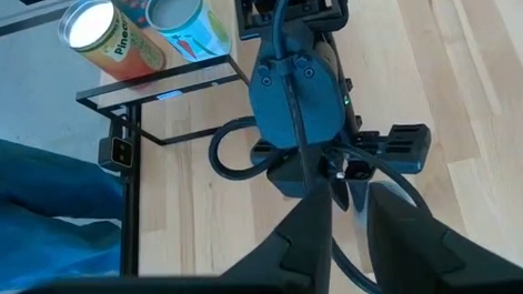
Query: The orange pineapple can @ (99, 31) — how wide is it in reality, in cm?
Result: That'd be about 6.1 centimetres.
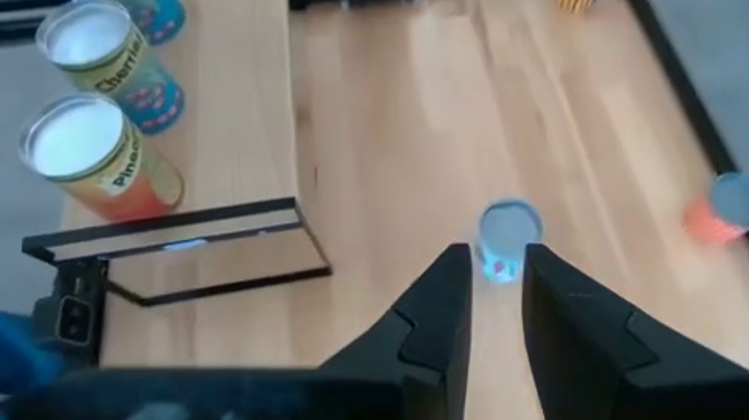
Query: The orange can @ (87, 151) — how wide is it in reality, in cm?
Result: That'd be about 6.0 centimetres.
